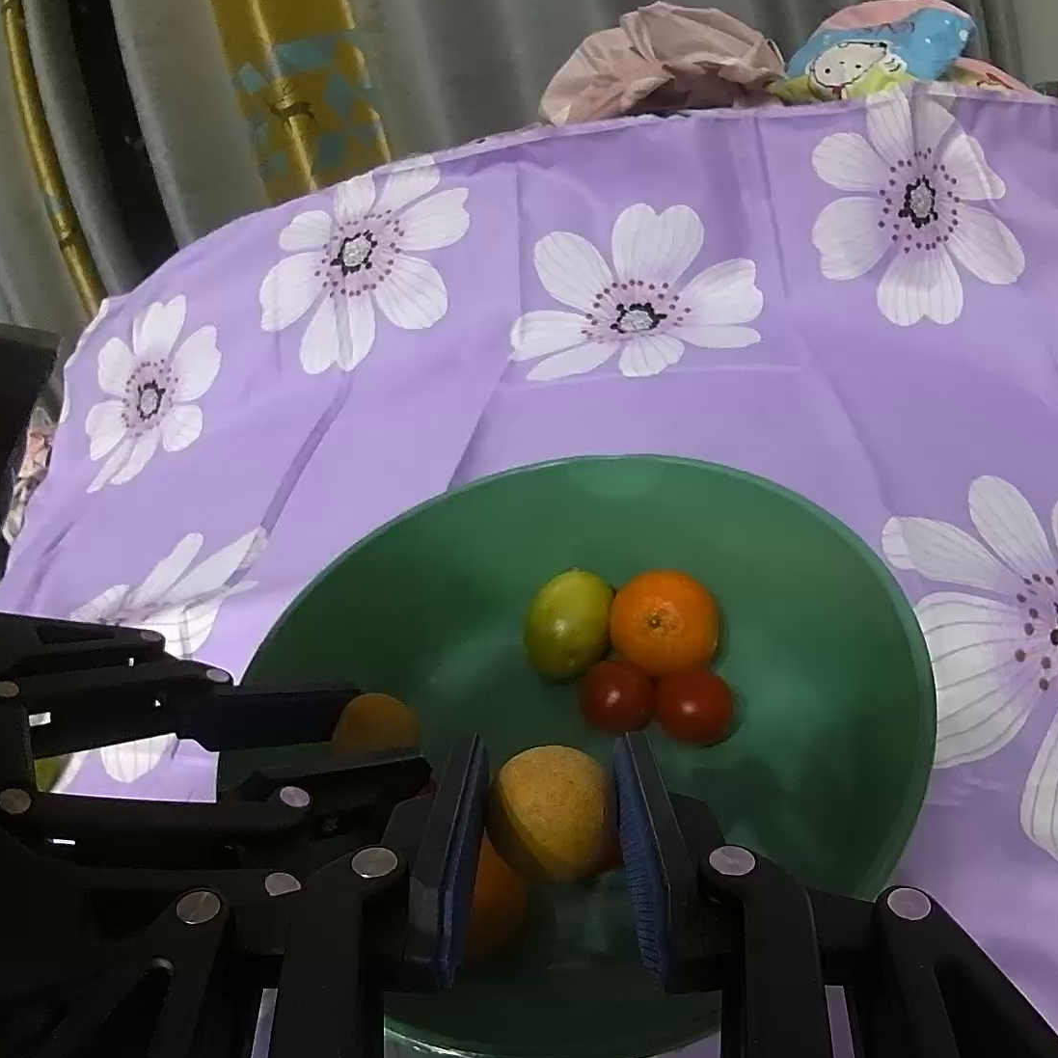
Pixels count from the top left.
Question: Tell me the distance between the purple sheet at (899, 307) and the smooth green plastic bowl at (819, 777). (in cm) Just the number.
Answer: 49.6

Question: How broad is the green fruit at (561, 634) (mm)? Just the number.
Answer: 33

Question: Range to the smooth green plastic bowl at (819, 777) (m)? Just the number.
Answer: 0.178

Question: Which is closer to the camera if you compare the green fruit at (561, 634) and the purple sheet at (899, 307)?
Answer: green fruit

